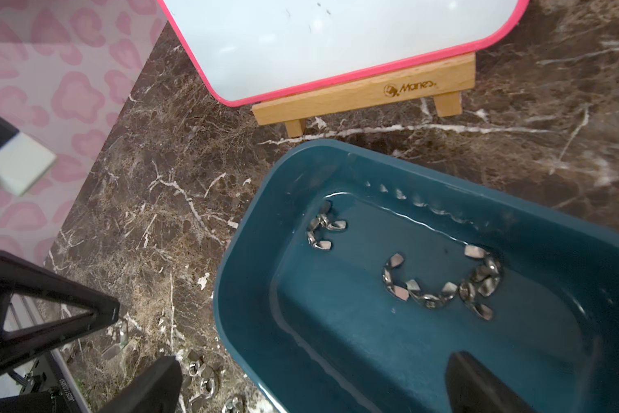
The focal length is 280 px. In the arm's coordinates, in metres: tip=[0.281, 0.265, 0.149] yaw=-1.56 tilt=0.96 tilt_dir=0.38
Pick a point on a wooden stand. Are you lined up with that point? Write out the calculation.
Wooden stand: at (440, 79)
Spot straight below the gripper: (392, 357)
Offset right in the picture ~ 0.065 m
Offset up in the picture ~ 0.168 m
Picture right, in the arm's axes = (cos(yaw), sin(yaw)) = (cos(-1.56), sin(-1.56)) = (0.011, -1.000)
Picture up, in the arm's axes = (-sin(yaw), cos(yaw)) = (1.000, 0.011)
Move = offset right * picture right + offset up * picture up = 0.065 * (0.011, -1.000) + 0.168 * (1.000, 0.011) = (0.169, -0.063) m
New position = tip + move = (0.281, 0.265) + (0.169, -0.063) = (0.450, 0.202) m
Distance to move = sqrt(0.169**2 + (-0.063)**2) = 0.180 m
Lined up (within 0.02 m)? 0.180 >= 0.02, so no
